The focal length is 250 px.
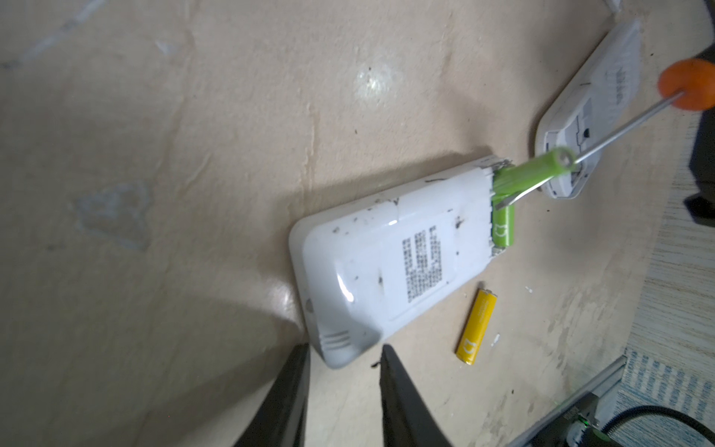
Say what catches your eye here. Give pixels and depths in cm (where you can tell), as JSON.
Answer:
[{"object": "tilted green battery", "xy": [530, 174], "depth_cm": 11.2}, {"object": "white remote", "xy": [386, 263], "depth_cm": 9.2}, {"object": "screwdriver", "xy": [686, 85]}]

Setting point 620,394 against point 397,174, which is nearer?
point 397,174

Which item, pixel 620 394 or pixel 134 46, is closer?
pixel 134 46

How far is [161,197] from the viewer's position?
0.069m

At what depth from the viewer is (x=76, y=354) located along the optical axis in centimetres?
6.5

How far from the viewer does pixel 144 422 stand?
75mm

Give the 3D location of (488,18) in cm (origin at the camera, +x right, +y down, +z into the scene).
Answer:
(7.2, -9.2, 12.4)

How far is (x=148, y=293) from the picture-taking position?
71 mm

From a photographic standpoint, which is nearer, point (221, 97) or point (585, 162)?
point (221, 97)

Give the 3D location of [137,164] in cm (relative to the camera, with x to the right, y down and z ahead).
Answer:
(-5.3, -1.3, 6.5)

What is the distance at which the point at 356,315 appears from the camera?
8.9cm

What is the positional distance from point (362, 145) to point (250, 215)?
4.9 cm

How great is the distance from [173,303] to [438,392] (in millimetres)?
159

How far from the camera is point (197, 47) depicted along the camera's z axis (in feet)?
0.221

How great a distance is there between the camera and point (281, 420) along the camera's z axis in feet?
0.220

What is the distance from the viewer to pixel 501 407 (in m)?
0.210
